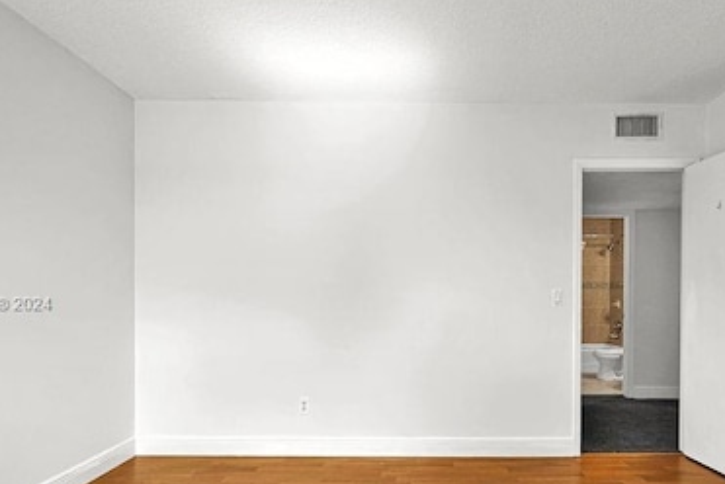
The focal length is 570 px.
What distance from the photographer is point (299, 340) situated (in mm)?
4133

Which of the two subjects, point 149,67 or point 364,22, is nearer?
point 364,22

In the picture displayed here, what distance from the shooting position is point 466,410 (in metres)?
3.95

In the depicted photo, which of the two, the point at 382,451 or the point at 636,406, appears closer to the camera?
the point at 382,451

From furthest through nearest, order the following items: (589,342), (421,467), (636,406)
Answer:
1. (589,342)
2. (636,406)
3. (421,467)

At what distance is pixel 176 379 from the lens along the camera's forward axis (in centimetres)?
418

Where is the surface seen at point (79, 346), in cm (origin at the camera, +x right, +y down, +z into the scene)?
(-168, 64, 356)

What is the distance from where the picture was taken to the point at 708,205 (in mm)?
3635

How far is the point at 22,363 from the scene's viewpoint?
3.05 metres

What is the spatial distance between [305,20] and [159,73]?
1310 mm

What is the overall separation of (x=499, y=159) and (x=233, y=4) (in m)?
2.05

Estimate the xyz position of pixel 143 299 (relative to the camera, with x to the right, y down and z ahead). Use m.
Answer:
(-1.55, 0.43, 4.25)

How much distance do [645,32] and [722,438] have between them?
2.52 meters

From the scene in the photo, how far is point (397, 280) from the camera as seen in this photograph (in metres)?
4.10

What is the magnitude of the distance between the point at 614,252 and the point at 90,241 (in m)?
7.17

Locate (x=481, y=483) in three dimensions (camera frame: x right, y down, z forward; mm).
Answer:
(742, 1497, 3322)

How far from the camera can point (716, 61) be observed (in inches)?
130

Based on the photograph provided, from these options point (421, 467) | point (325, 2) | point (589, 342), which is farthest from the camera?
point (589, 342)

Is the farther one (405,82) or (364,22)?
(405,82)

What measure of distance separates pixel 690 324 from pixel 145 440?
398 cm

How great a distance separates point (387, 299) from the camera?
4.09 meters

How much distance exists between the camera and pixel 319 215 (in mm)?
4199

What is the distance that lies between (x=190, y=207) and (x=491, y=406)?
2598 mm
